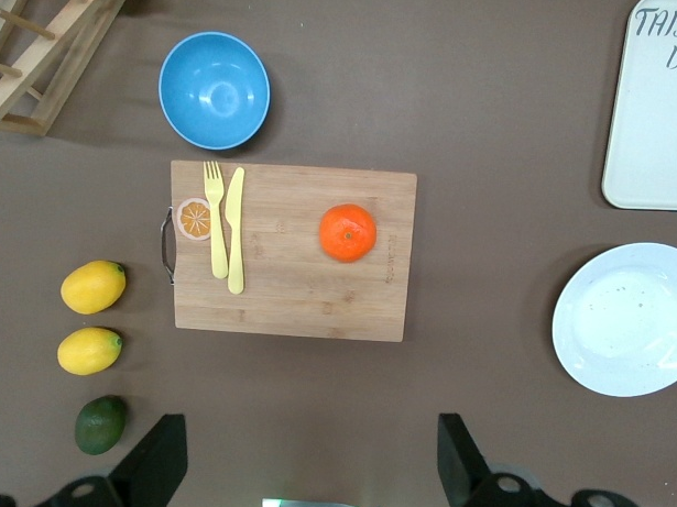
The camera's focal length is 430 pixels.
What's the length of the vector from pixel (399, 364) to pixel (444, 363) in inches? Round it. 3 in
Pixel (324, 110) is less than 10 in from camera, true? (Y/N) N
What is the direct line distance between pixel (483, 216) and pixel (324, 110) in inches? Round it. 10 in
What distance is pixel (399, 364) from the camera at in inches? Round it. 25 in
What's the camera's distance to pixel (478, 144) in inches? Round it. 23 in
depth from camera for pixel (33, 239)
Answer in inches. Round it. 24 in
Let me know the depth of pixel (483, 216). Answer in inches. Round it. 23 in
